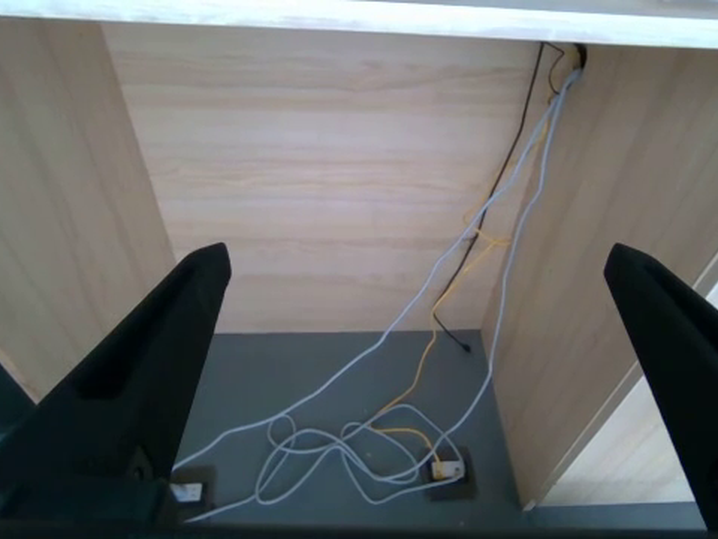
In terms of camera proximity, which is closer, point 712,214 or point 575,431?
point 712,214

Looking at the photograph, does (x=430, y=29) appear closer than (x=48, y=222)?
Yes

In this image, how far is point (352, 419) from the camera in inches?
43.80

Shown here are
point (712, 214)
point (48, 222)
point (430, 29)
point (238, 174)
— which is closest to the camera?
point (430, 29)

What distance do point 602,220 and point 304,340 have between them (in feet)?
2.46

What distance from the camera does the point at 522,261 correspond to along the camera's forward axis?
99.2cm

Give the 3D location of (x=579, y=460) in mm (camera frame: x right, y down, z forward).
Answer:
(358, 310, 797)

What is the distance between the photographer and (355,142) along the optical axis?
90.5 cm

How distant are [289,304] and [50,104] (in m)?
0.65

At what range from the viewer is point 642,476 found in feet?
2.79

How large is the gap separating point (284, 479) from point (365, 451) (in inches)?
6.86

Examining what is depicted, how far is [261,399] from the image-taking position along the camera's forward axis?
1.14 meters

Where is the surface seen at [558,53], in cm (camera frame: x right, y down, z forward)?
(31.8, -34.1, 79.8)

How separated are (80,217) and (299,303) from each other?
55.3 centimetres

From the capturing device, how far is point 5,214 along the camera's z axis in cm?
57.4

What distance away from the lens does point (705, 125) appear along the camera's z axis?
1.717 ft

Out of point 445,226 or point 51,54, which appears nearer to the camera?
point 51,54

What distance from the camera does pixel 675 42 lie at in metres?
0.32

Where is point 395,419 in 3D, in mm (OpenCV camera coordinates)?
(84, 336, 1113)

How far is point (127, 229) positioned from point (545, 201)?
0.71 m

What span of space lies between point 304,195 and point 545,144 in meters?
0.45

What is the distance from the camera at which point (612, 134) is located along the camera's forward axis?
0.69 meters

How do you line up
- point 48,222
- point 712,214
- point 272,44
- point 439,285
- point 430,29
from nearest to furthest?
point 430,29
point 712,214
point 48,222
point 272,44
point 439,285
